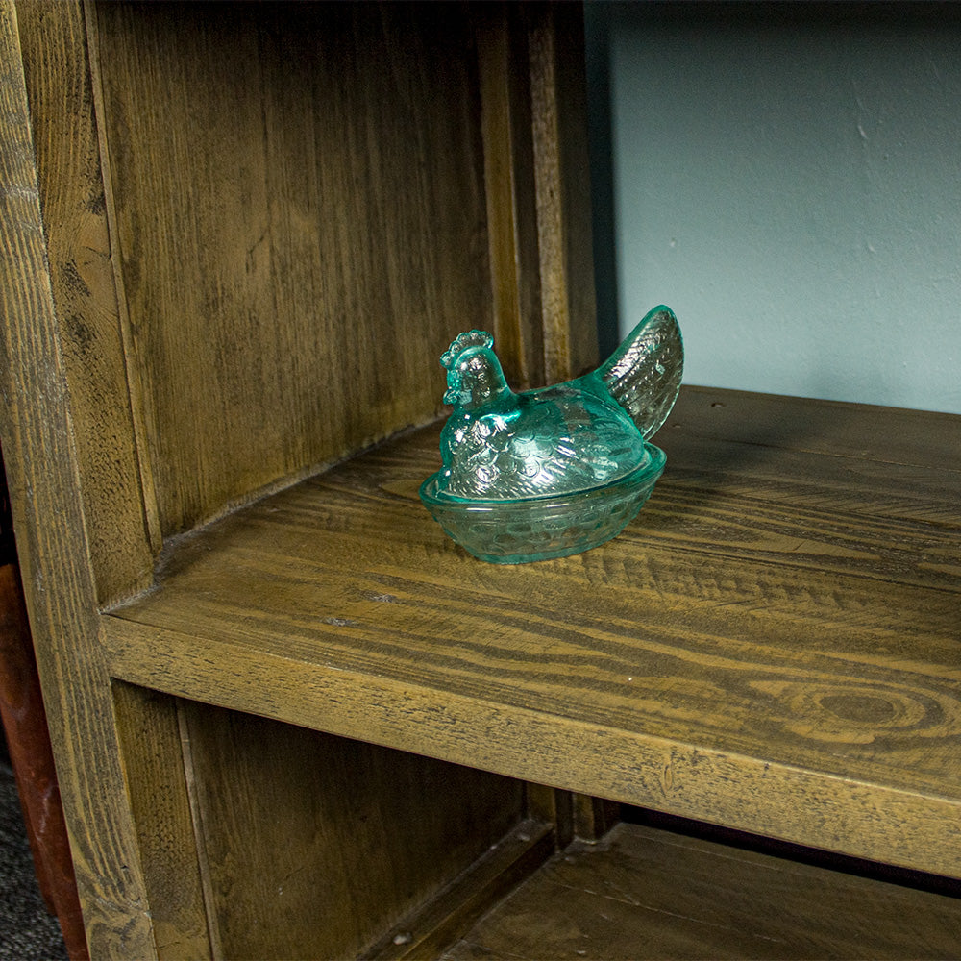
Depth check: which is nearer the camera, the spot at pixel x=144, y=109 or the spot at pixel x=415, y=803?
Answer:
spot at pixel x=144, y=109
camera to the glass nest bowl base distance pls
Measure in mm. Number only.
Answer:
992
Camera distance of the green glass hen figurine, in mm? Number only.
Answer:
996
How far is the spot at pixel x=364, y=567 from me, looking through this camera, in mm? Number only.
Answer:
1026
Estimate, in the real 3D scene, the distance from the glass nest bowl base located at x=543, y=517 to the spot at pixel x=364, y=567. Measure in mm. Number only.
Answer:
105
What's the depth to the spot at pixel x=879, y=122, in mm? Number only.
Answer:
1251
